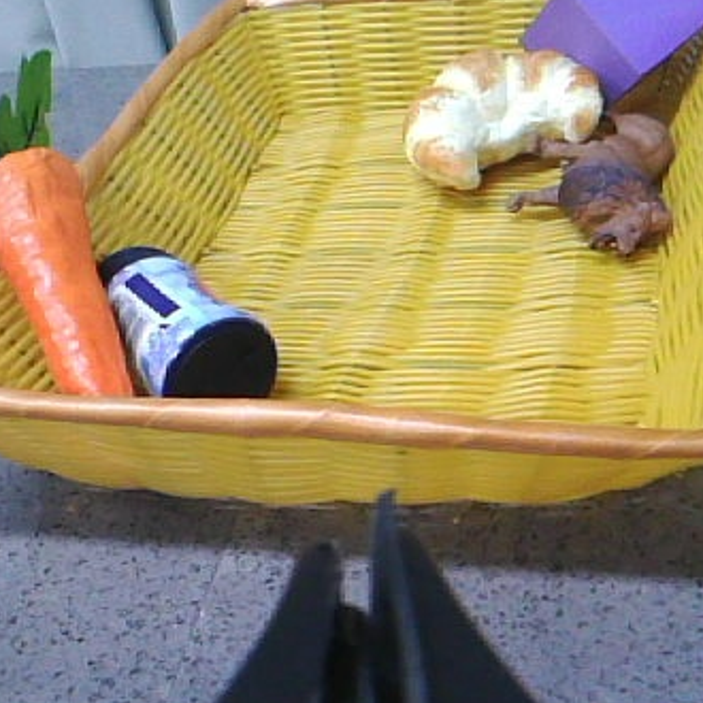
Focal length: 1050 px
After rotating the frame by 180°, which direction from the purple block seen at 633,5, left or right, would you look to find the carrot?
right

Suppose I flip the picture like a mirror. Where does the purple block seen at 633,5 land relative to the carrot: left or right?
left

